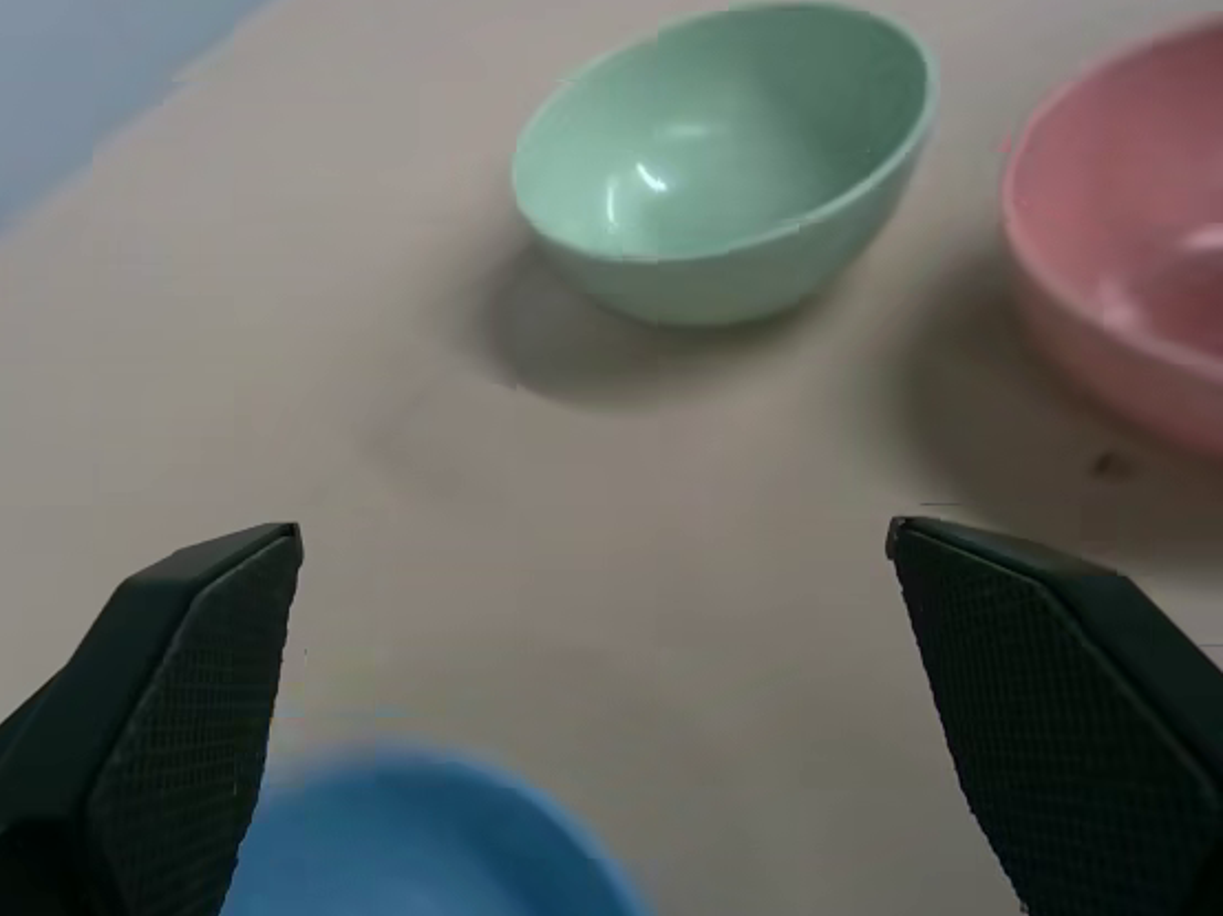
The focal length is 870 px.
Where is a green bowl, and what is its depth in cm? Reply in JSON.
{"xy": [729, 164], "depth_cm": 32.8}
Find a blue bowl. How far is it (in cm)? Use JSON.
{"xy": [431, 888], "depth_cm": 19.4}
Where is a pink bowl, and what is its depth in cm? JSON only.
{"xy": [1135, 248], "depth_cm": 24.1}
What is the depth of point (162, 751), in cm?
6.5
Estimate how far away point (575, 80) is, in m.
0.318
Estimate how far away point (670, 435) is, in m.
0.271
